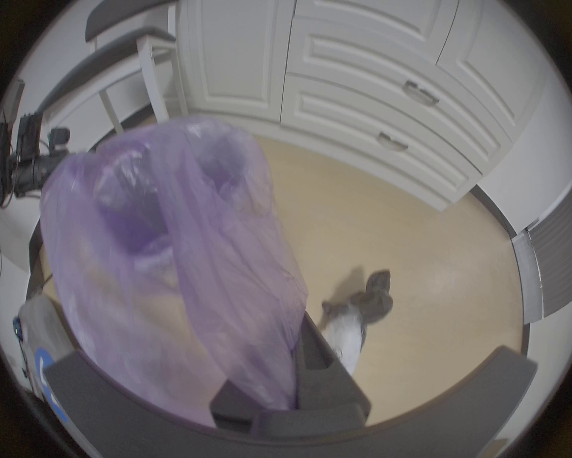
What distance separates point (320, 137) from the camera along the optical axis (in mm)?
511

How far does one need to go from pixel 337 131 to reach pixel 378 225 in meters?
0.345

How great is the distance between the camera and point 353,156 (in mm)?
525

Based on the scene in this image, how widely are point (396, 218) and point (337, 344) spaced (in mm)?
445

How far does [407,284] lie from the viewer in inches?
13.93

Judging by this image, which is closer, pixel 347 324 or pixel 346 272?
pixel 347 324

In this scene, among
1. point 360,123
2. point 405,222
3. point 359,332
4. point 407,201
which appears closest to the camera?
point 359,332

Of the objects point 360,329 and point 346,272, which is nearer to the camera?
point 360,329

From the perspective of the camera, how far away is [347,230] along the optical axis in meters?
0.417

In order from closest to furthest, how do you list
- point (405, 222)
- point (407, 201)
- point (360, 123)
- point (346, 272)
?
1. point (346, 272)
2. point (360, 123)
3. point (405, 222)
4. point (407, 201)

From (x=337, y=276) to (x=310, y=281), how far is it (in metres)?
0.067

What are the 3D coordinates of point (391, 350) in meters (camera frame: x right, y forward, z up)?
(0.253, 0.266, -0.289)

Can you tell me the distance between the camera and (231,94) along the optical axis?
17.87 inches

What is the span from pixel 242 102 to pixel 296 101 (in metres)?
0.217

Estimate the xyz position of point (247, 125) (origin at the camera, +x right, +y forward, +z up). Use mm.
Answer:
(-164, 567, 438)

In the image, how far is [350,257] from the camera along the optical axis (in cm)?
37.7

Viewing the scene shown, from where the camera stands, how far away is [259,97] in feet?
1.469

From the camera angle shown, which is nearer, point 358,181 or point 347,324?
point 347,324

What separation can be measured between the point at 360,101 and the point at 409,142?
20.8 cm

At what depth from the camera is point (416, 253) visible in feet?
1.332

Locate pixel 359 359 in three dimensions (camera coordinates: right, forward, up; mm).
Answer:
(162, 257, -285)

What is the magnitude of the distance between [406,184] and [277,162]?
517 mm

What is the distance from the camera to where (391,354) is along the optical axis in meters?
0.261
